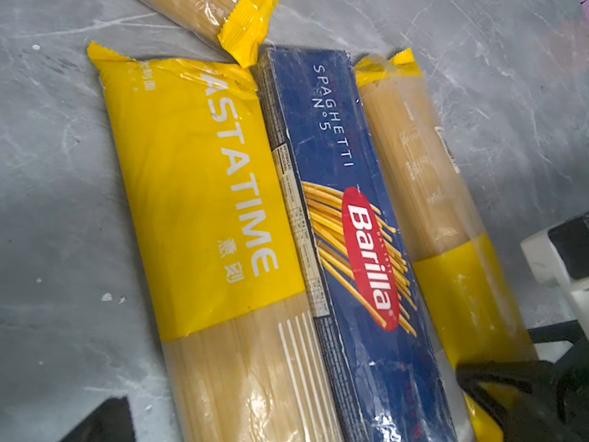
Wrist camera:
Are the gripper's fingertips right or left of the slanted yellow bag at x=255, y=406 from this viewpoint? right
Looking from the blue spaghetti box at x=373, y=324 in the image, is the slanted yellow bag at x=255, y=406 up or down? down
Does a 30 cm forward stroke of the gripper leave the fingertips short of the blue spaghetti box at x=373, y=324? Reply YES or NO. NO
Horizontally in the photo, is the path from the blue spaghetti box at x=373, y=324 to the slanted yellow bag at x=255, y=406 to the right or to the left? left
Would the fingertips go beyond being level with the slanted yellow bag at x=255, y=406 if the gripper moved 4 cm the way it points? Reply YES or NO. NO
